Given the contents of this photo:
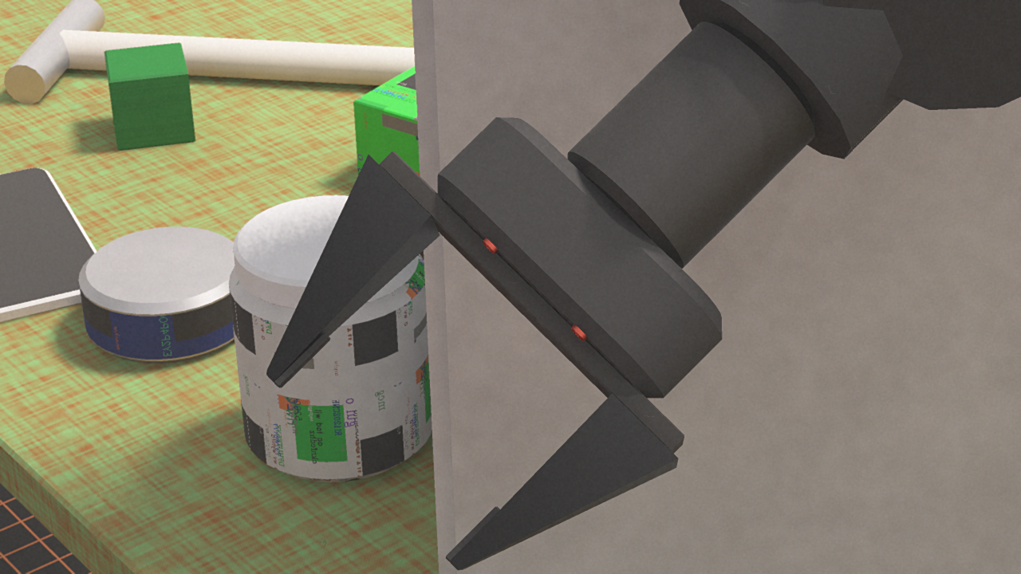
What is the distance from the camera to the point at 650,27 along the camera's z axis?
675 millimetres

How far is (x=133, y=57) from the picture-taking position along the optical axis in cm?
120.5

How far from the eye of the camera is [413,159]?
1129mm

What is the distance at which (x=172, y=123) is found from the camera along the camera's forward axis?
120.0cm

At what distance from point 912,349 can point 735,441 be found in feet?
0.25

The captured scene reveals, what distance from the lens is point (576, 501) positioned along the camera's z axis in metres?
0.54

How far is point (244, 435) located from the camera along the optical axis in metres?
0.94

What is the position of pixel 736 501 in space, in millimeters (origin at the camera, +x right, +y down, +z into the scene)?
(86, 82, 771)

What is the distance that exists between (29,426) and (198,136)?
1.015ft

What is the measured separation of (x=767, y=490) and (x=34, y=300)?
0.44 metres

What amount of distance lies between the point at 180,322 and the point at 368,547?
18.0 cm

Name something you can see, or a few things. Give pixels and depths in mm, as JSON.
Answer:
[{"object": "jar", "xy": [350, 379], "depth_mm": 876}, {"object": "can", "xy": [159, 295], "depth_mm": 987}]

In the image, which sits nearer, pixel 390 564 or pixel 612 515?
pixel 612 515

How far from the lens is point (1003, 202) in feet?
2.28

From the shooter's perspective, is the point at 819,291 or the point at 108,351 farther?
the point at 108,351

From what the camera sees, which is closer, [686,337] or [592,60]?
[686,337]

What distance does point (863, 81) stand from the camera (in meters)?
0.54

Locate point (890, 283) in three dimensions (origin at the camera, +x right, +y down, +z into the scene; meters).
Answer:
(0.135, -0.001, 0.716)
